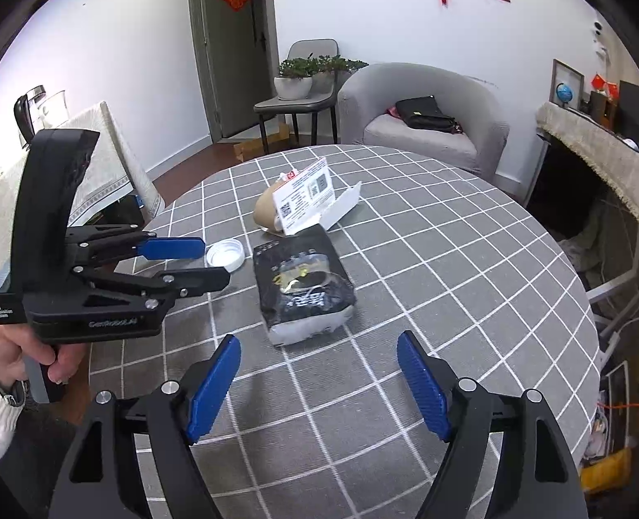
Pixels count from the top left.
Measured from the camera, the black packet located at (303, 286) is 14 cm away.
Given the surface at (145, 295) and the lid located at (226, 254), the farther one from the lens is the lid located at (226, 254).
The camera depth at the surface at (102, 216) is 92 cm.
